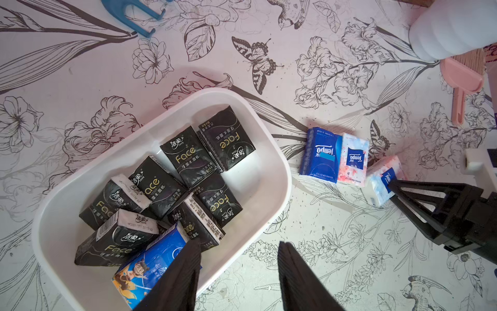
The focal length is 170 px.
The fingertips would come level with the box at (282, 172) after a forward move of 12 centimeters.
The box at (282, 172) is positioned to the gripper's right.
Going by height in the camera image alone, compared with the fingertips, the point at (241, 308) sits lower.
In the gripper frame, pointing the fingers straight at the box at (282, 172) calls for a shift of 5 centimeters to the right and 3 centimeters down.
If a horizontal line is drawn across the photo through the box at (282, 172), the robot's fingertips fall below it.
